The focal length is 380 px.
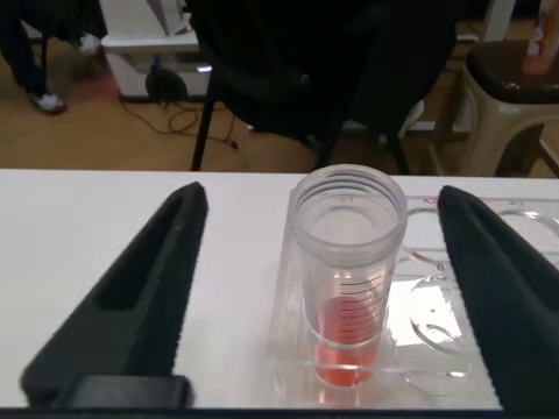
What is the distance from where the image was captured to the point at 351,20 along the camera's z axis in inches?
27.32

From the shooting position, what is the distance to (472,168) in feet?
3.166

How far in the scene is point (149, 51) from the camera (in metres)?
1.730

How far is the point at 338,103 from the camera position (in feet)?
2.669

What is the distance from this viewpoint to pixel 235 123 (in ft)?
5.615

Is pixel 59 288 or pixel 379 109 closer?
pixel 59 288

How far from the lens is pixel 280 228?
259 millimetres

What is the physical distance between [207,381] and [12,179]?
0.844 ft

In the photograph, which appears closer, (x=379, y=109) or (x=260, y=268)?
(x=260, y=268)

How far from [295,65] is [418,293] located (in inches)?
25.17

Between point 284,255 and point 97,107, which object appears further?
point 97,107

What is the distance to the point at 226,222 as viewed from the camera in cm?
26.7

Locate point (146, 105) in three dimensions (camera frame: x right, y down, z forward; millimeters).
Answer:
(-657, -515, 1896)

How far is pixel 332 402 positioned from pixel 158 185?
20.7 centimetres

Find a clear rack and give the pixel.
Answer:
(481, 375)

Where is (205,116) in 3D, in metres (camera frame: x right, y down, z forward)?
(-0.241, -0.304, 1.256)

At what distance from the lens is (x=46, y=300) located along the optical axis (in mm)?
234

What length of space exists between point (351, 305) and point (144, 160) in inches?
61.24
